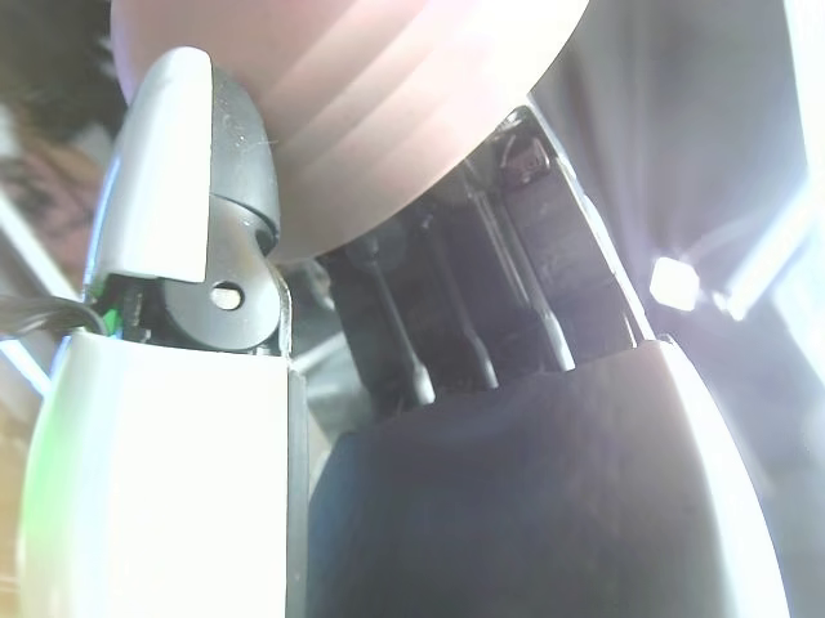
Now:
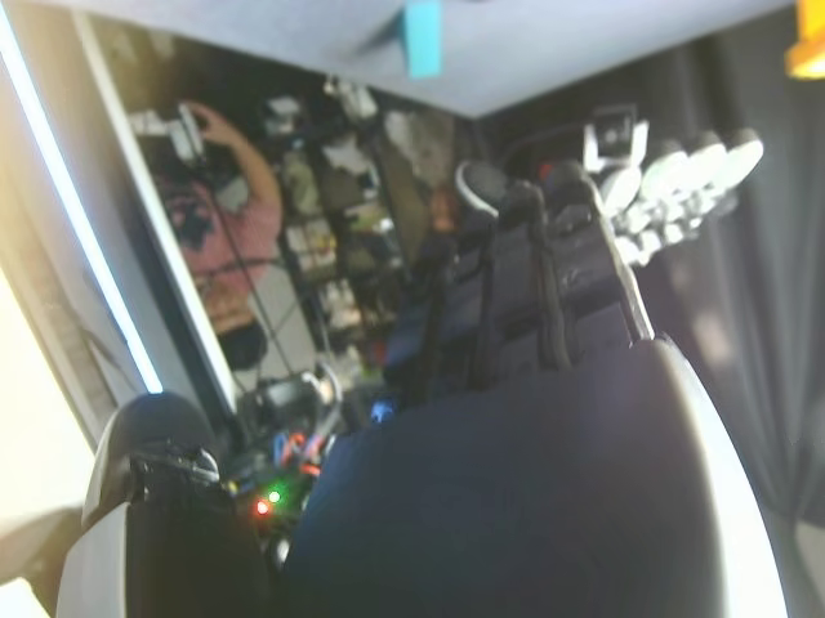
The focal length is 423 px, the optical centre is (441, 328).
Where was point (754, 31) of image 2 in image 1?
out of view
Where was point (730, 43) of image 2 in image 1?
out of view
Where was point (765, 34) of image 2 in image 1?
out of view
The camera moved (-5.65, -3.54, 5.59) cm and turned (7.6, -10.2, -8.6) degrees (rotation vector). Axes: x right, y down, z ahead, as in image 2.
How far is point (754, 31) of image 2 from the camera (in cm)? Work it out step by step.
In image 1: out of view, so can't triangulate
Estimated depth ≈ 61.8 cm
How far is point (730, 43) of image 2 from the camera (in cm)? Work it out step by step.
In image 1: out of view, so can't triangulate
Estimated depth ≈ 63.7 cm
